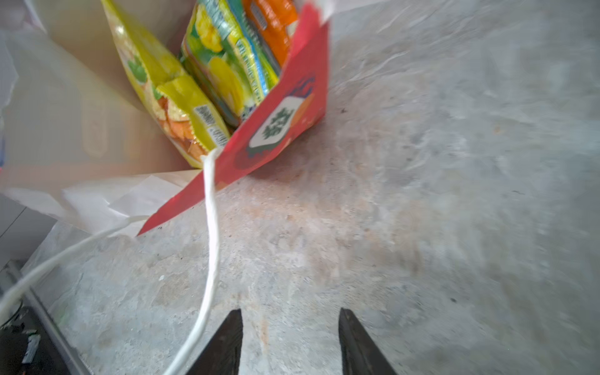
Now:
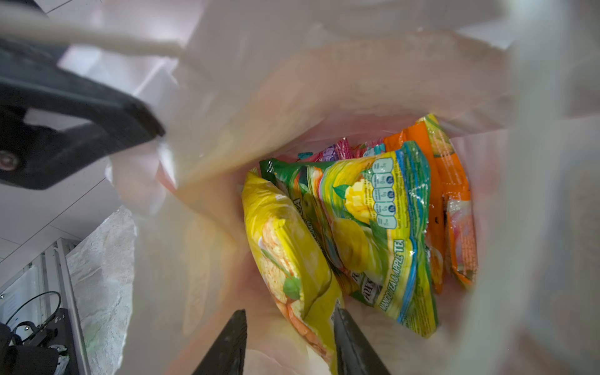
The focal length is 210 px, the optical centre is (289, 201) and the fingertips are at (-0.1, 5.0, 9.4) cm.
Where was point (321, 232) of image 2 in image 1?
[209, 94]
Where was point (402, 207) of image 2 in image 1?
[225, 8]
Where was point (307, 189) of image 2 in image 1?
[183, 55]
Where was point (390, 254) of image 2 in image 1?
[242, 62]
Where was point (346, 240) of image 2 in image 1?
[224, 85]
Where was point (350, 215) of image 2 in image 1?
[210, 51]
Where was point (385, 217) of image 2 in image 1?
[221, 26]
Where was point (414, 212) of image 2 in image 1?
[233, 7]
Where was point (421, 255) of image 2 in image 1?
[256, 46]
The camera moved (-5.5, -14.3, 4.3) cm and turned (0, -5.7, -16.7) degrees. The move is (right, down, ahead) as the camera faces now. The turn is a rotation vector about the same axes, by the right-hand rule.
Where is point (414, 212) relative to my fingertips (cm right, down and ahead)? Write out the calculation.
Same point in image 1: (233, 7)
Lens distortion: small, but non-square pixels can throw off triangulation
Estimated depth ≈ 12.1 cm
Right of the camera = (x - centre x) * depth / focal length = (414 - 289) * 12.1 / 210 = 7.2 cm
Down from the camera = (y - centre y) * depth / focal length = (212 - 201) * 12.1 / 210 = 0.6 cm
Offset = (right, down, depth) - fingertips = (7.2, 0.6, 12.1) - (-0.1, 5.0, 9.4) = (7.3, -4.4, 2.7) cm
Between the fingers? no
